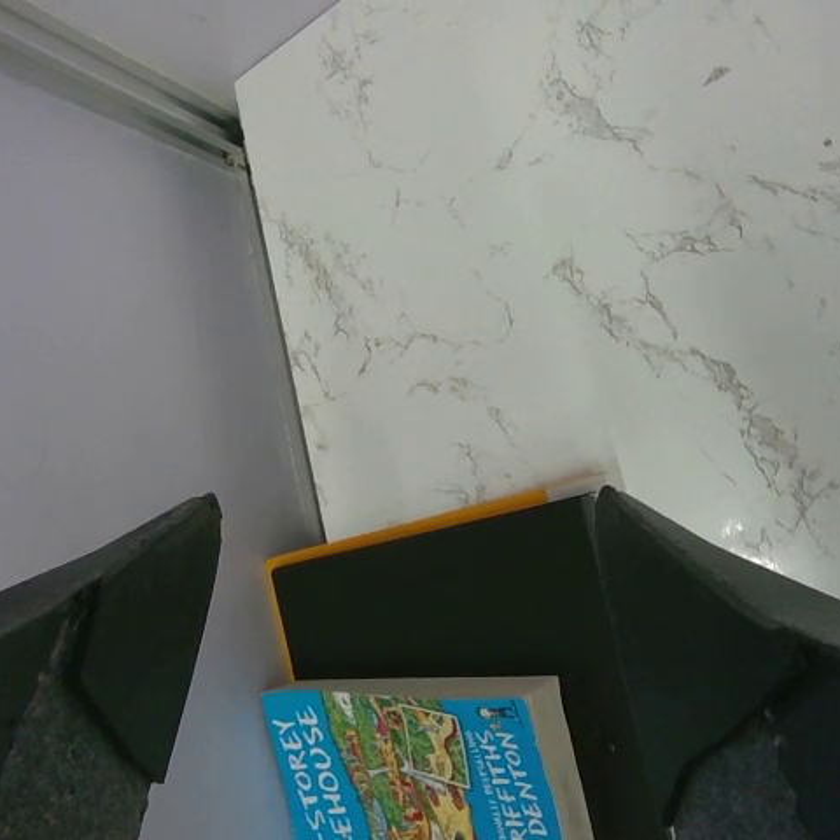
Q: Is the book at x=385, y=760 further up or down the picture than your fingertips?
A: Down.
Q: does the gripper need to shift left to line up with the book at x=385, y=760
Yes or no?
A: Yes.
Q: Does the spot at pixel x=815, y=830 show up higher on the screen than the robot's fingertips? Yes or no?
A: No.
